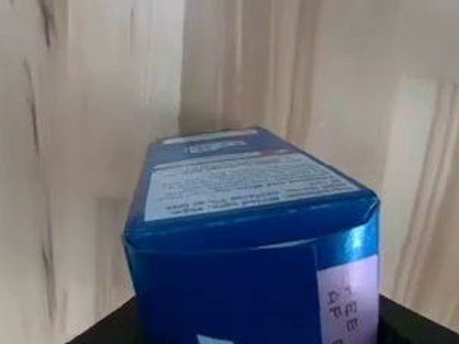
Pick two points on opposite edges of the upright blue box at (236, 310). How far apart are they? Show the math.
Real size ≈ 4.0 cm
Opposite edges: (139, 311), (378, 309)
Size in the image = √((378 - 139)² + (311 - 309)²) = 239 px
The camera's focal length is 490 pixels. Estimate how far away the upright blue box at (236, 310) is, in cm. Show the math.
Distance = focal length · real size / size in the image = 490 · 4.0 / 239 = 8.2 cm
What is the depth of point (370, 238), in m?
0.080
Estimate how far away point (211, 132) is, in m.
0.188
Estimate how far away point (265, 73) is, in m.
0.197
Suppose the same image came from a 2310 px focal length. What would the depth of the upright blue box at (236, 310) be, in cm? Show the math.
Distance = focal length · real size / size in the image = 2310 · 4.0 / 239 = 38.7 cm
